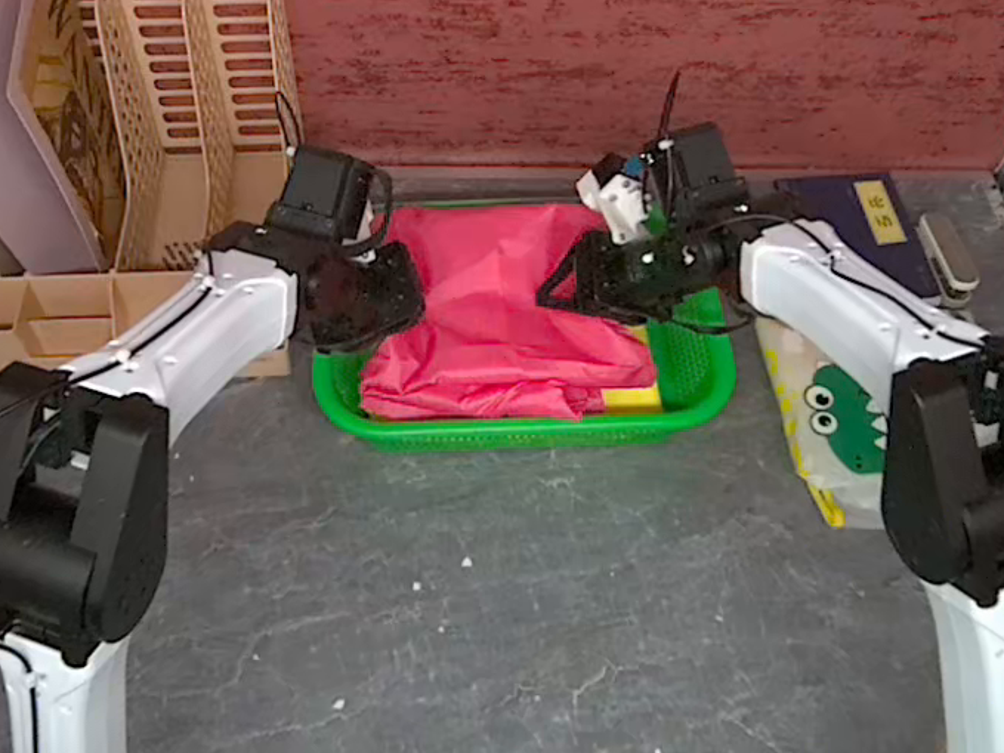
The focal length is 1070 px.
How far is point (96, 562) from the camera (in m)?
0.529
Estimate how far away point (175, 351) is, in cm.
59.3
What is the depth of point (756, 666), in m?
0.881
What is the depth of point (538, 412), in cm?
91.6
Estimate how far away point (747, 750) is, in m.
0.842
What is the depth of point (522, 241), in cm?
98.5
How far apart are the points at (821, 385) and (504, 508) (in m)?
0.318
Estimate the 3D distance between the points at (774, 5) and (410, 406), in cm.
55.2
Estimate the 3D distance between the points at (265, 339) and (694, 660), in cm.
46.7
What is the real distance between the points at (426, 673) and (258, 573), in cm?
17.1
